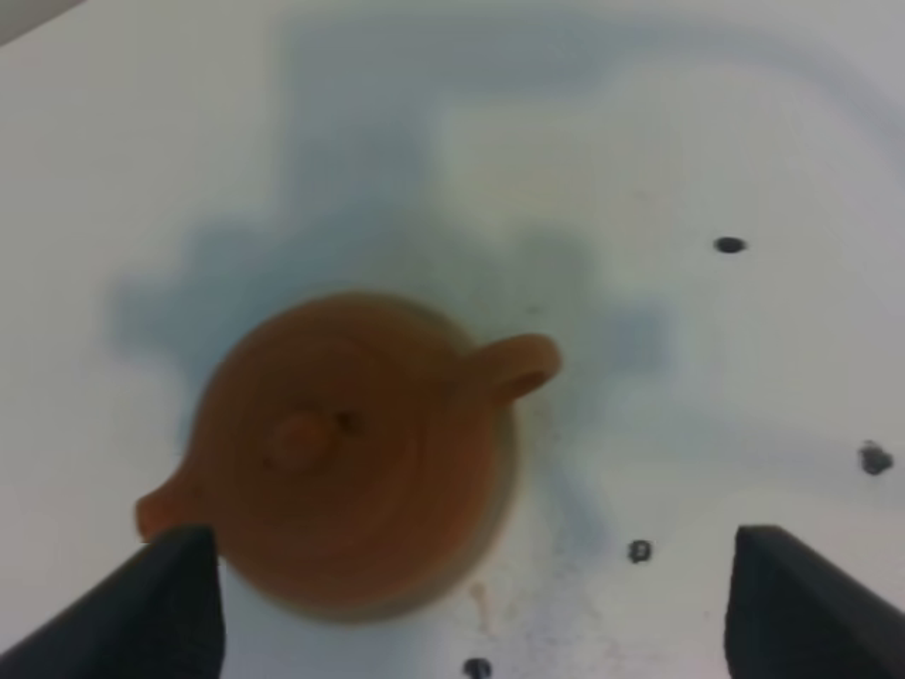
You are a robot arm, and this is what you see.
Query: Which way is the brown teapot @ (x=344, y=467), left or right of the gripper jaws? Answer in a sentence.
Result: Relative to my fingers, the brown teapot @ (x=344, y=467) is on my left.
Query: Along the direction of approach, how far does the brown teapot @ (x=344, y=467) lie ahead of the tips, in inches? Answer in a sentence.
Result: Moving straight along its axis, the tool tip reaches the level of the brown teapot @ (x=344, y=467) after 3.8 in.
